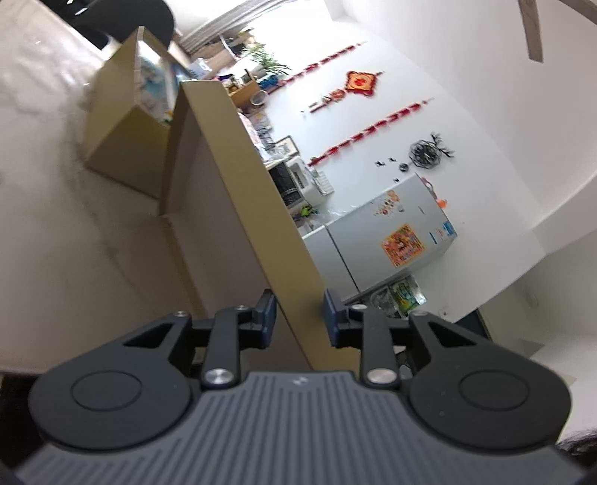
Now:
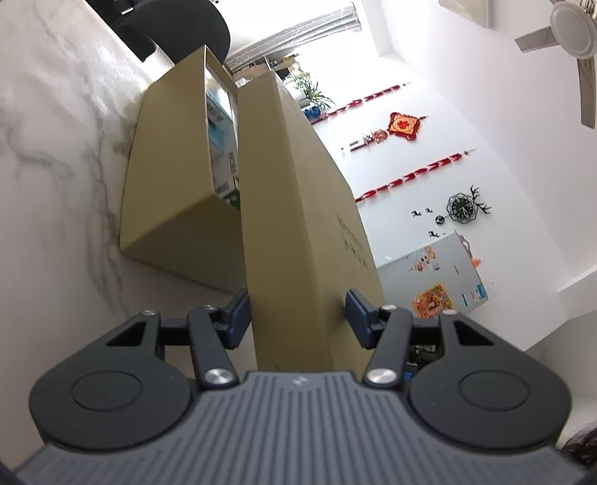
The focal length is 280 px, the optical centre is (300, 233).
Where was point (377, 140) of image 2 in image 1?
[335, 99]
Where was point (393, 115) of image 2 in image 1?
[349, 74]
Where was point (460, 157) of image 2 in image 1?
[419, 106]
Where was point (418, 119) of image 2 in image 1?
[374, 76]
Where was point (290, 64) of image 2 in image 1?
[246, 39]
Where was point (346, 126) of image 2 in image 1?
[304, 90]
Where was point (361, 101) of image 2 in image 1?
[317, 64]
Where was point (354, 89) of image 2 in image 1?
[309, 54]
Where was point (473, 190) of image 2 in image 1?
[434, 136]
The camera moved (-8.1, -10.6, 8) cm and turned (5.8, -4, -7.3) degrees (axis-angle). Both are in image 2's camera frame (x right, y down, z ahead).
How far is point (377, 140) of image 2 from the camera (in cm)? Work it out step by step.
Match in image 1: (335, 99)
Lens distortion: too large to triangulate
Estimated depth ≈ 284.9 cm
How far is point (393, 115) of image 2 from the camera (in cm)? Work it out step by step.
Match in image 1: (349, 74)
Lens distortion: too large to triangulate
Estimated depth ≈ 291.0 cm
